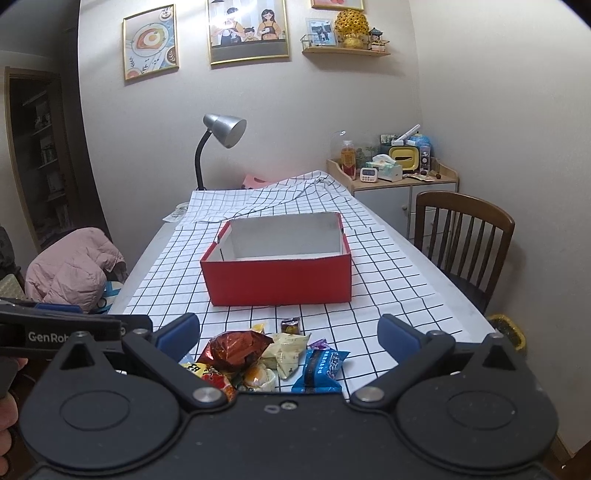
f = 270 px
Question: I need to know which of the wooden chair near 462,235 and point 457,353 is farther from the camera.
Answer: wooden chair near 462,235

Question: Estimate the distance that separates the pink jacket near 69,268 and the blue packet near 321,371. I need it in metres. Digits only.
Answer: 1.155

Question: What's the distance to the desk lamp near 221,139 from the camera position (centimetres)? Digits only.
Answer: 101.5

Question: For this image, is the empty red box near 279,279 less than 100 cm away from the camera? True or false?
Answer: true

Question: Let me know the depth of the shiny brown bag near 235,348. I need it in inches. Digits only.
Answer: 13.6

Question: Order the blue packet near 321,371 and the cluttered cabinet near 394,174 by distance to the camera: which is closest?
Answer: blue packet

